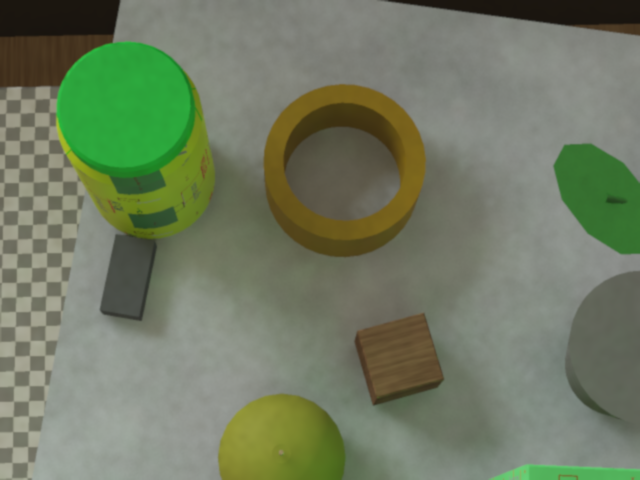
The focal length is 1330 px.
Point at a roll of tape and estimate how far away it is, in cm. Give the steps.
Position in the image: (364, 118)
Opposite edges: (344, 84), (344, 256)
Span in the image = 256 - 84 = 172 px
Physical span ≈ 10.8 cm
Distance from the camera = focal length × physical span / span in the image = 1330 × 10.8 / 172 = 83.5 cm
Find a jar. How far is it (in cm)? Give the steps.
Position in the image: (137, 138)
Opposite edges: (68, 157), (204, 123)
Span in the image = √((204 - 68)² + (157 - 123)²) = 140 px
Physical span ≈ 7.8 cm
Distance from the camera = focal length × physical span / span in the image = 1330 × 7.8 / 140 = 74.1 cm
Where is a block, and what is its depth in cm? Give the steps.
Position in the image: (398, 359)
Opposite edges: (388, 322), (409, 395)
Span in the image = √((409 - 388)² + (395 - 322)²) = 76 px
Physical span ≈ 4.8 cm
Distance from the camera = focal length × physical span / span in the image = 1330 × 4.8 / 76 = 84.0 cm
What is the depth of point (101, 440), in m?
0.829
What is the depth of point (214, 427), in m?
0.832
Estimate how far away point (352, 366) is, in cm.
84.3
